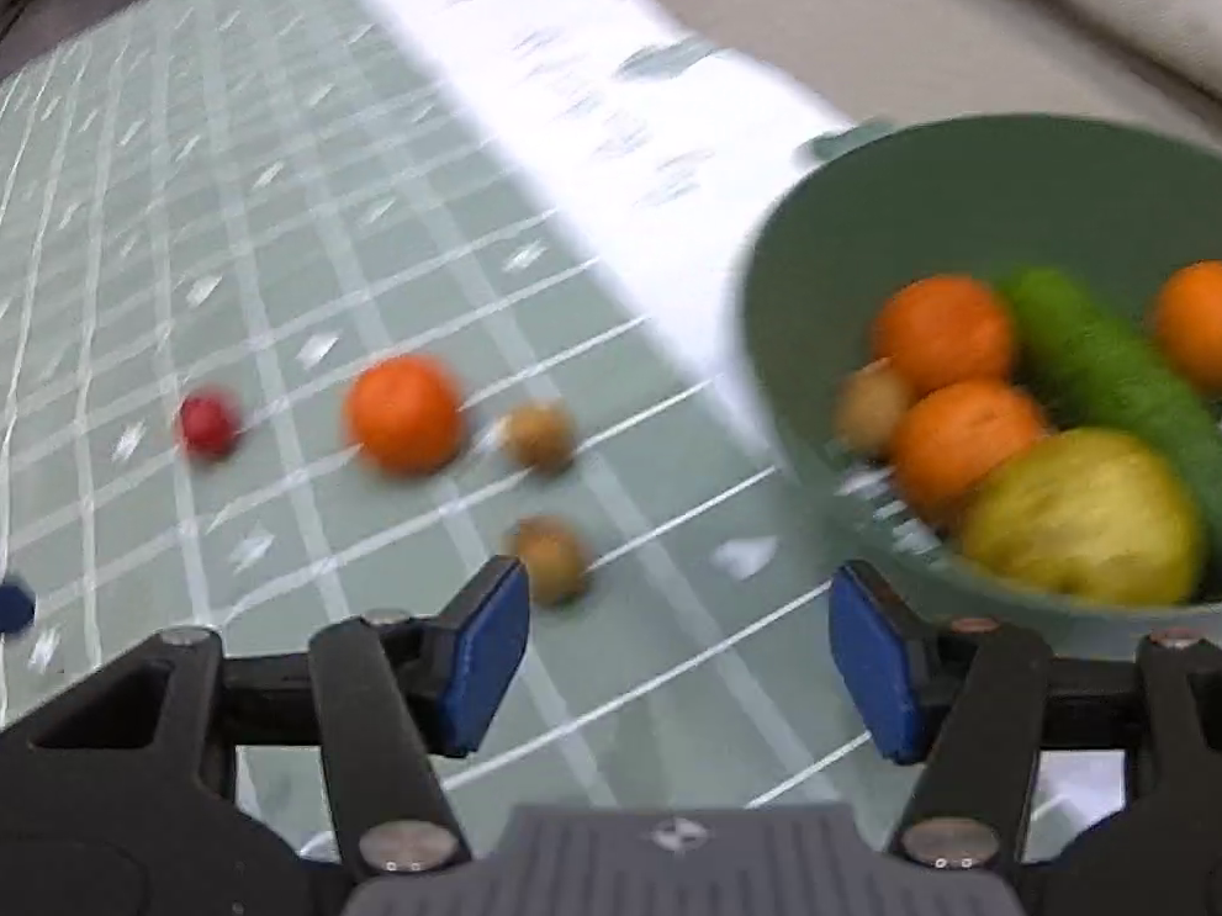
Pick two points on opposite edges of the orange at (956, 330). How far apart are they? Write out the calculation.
True size: about 4.6 cm
Opposite edges: (873, 346), (1010, 320)
Apparent size = sqrt((1010 - 873)^2 + (346 - 320)^2) = 139 px
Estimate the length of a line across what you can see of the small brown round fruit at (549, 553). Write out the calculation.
True size: about 2.7 cm
Opposite edges: (531, 518), (573, 600)
Apparent size = sqrt((573 - 531)^2 + (600 - 518)^2) = 92 px
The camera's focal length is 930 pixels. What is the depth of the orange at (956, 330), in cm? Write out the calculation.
Depth = focal length * true size / apparent size = 930 * 4.6 / 139 = 30.8 cm
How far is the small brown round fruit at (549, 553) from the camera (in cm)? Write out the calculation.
Depth = focal length * true size / apparent size = 930 * 2.7 / 92 = 27.3 cm
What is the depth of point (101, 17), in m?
2.576
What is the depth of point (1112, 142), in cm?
28.3
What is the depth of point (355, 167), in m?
0.487
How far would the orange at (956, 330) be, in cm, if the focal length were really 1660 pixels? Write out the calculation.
Depth = focal length * true size / apparent size = 1660 * 4.6 / 139 = 54.9 cm
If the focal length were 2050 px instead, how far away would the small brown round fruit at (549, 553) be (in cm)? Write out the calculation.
Depth = focal length * true size / apparent size = 2050 * 2.7 / 92 = 60.2 cm
